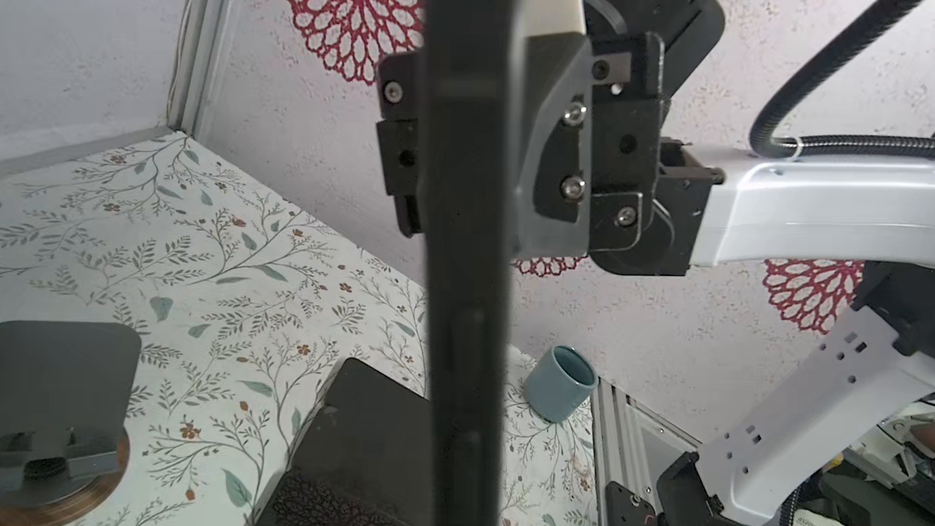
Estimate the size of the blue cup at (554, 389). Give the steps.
Physical size ≈ 9.7 cm
Edge pixels: (536, 411), (581, 357)
Size in the image = sqrt((581 - 536)^2 + (411 - 357)^2) = 70 px
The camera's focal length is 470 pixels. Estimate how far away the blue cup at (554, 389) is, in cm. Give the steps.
Distance = focal length * physical size / size in the image = 470 * 9.7 / 70 = 65.1 cm
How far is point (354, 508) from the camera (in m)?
0.392
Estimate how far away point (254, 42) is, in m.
0.659
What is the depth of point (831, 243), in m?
0.276
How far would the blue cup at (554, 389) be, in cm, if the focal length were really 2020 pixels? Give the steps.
Distance = focal length * physical size / size in the image = 2020 * 9.7 / 70 = 279.9 cm
